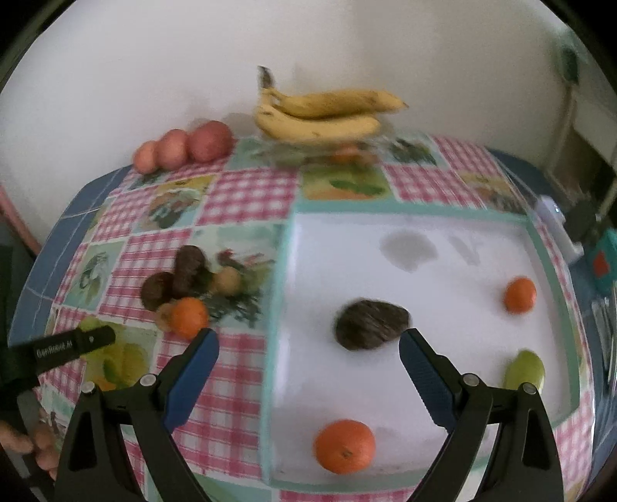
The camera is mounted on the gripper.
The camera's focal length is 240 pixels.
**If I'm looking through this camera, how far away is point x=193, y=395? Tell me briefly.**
Point x=193, y=395 has a depth from the camera of 0.075 metres.

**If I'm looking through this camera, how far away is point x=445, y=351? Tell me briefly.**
Point x=445, y=351 has a depth from the camera of 0.156 metres.

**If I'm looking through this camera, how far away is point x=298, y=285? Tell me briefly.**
Point x=298, y=285 has a depth from the camera of 0.200 metres.

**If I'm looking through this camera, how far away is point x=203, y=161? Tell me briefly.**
Point x=203, y=161 has a depth from the camera of 0.351 metres.

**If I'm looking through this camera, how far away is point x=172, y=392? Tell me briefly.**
Point x=172, y=392 has a depth from the camera of 0.061 metres.

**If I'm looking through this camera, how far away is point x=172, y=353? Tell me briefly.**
Point x=172, y=353 has a depth from the camera of 0.178 metres.

